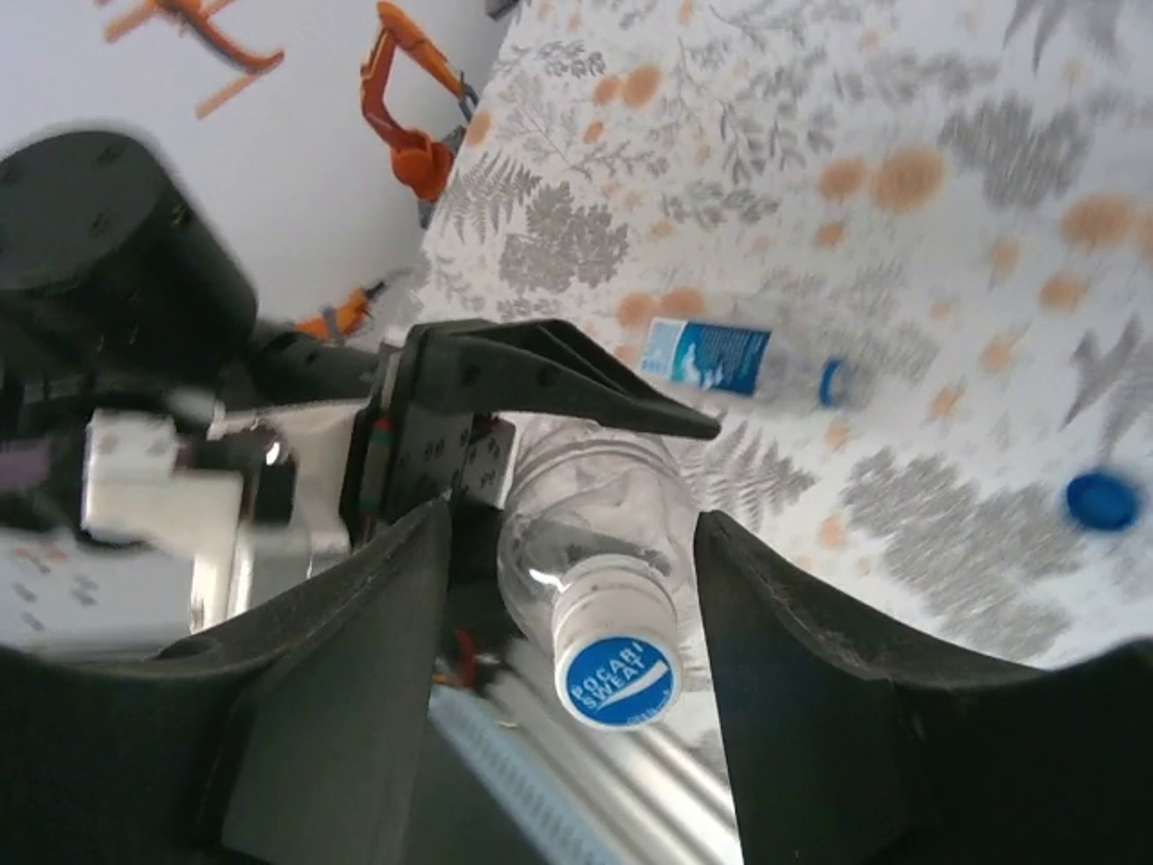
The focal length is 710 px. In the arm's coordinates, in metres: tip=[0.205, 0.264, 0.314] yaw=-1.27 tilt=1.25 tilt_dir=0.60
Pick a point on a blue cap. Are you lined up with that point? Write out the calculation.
Blue cap: pixel (1103, 500)
Spot straight below the gripper: (964, 586)
Gap right in the image ≈ 0.066 m
Gap up in the image ≈ 0.037 m
Image right, in the arm's axes = (cos(yaw), sin(yaw)) = (cos(-1.27), sin(-1.27)) = (0.296, -0.955)
Image up, in the arm's axes = (-sin(yaw), cos(yaw)) = (0.955, 0.296)
Move = gap right · image right + gap up · image up = 0.066 · (0.296, -0.955) + 0.037 · (0.955, 0.296) = (0.055, -0.052) m
Target = tip + move = (0.205, 0.264) + (0.055, -0.052) = (0.260, 0.212) m
Length of the move = √(0.055² + (-0.052)²) = 0.076 m
Lined up (within 0.02 m)? 0.076 ≥ 0.02, so no
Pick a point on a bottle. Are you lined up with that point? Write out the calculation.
Bottle: pixel (595, 550)
Spot straight below the gripper: (964, 586)
Gap right in the image ≈ -0.027 m
Gap up in the image ≈ -0.001 m
Image right, in the arm's axes = (cos(yaw), sin(yaw)) = (cos(-1.27), sin(-1.27)) = (0.296, -0.955)
Image up, in the arm's axes = (-sin(yaw), cos(yaw)) = (0.955, 0.296)
Move = gap right · image right + gap up · image up = -0.027 · (0.296, -0.955) + (-0.001) · (0.955, 0.296) = (-0.009, 0.025) m
Target = tip + move = (0.205, 0.264) + (-0.009, 0.025) = (0.196, 0.289) m
Length of the move = √((-0.009)² + 0.025²) = 0.027 m
Lined up (within 0.02 m)? 0.027 ≥ 0.02, so no
